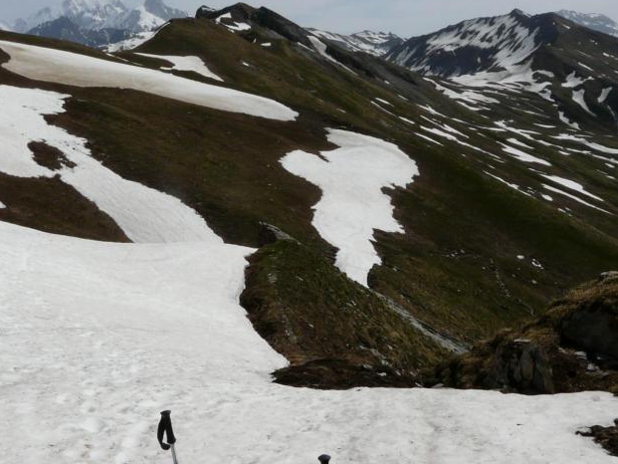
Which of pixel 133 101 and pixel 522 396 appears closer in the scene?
pixel 522 396

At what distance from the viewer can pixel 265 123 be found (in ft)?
235

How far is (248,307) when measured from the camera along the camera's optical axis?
31.1m

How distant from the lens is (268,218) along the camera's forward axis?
49441mm

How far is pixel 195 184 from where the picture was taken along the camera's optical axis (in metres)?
51.8

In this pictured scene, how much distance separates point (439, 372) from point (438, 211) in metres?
43.5

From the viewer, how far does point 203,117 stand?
67.7 m

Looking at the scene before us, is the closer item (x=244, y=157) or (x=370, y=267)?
(x=370, y=267)

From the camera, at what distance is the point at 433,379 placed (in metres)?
21.6

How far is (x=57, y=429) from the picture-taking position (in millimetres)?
12967

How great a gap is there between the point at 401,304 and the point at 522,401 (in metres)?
26.2

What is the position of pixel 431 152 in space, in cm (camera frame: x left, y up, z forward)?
(-1804, 1158, 7802)

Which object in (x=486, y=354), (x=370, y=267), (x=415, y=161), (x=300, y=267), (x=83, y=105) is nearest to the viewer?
(x=486, y=354)

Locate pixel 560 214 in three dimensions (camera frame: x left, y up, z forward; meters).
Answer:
(-33.46, 2.31, 69.63)

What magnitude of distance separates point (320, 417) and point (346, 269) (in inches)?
1153

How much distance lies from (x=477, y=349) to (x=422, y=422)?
7.35m

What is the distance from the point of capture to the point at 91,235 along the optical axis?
41230mm

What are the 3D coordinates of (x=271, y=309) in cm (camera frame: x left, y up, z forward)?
(202, -426, 2998)

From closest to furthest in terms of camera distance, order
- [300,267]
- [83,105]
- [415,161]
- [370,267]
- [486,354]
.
1. [486,354]
2. [300,267]
3. [370,267]
4. [83,105]
5. [415,161]

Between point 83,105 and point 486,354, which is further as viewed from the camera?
point 83,105

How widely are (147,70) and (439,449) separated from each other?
79.2 m

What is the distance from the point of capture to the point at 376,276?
44.9m

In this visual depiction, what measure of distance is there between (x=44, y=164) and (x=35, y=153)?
187 centimetres
